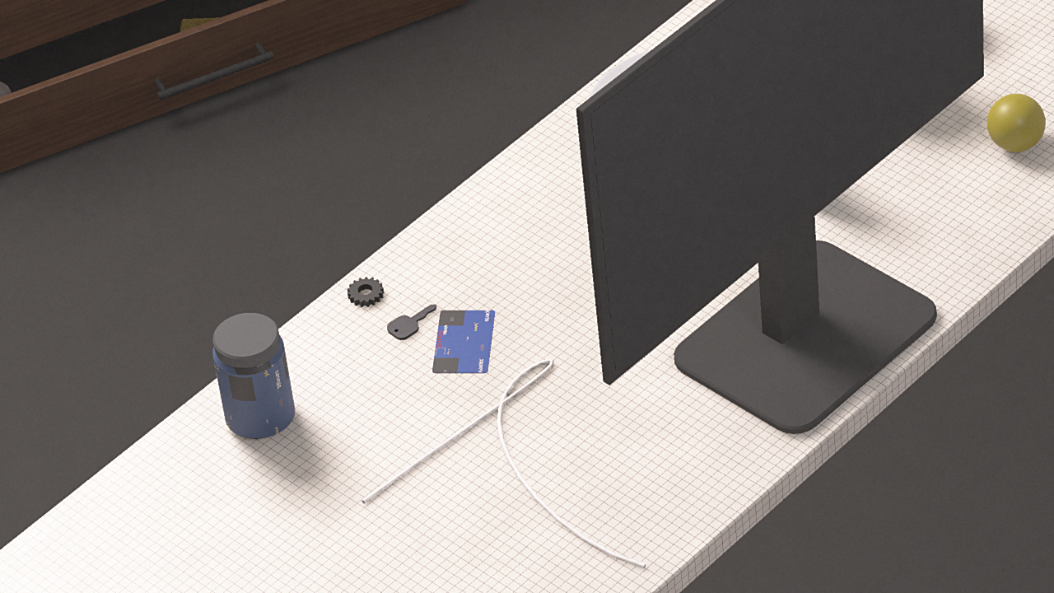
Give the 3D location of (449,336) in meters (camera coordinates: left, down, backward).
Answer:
(0.075, 0.039, -4.075)

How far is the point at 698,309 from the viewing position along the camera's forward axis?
3.854 metres

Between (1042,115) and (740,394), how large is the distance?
45.6 centimetres

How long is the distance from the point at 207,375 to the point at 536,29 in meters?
0.760

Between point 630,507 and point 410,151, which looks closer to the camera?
point 630,507

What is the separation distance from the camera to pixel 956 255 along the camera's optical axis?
13.444 ft

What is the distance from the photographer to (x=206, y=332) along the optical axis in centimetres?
540.0

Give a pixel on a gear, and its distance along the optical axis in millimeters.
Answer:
(364, 286), 4130 millimeters

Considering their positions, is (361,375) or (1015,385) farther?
(1015,385)

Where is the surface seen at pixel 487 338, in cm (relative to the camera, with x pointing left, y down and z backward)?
(3.8, 4.1, -406.8)

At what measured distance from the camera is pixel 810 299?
13.182ft

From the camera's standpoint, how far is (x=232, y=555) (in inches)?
153.22

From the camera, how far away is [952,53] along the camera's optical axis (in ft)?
13.093

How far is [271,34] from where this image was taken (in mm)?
5697

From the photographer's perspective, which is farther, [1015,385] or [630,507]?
[1015,385]

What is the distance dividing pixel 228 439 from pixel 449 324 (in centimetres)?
24.9

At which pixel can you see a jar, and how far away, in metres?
[253, 375], 3.931 metres

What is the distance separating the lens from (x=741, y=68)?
372.5cm

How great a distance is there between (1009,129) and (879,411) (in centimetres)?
35.1
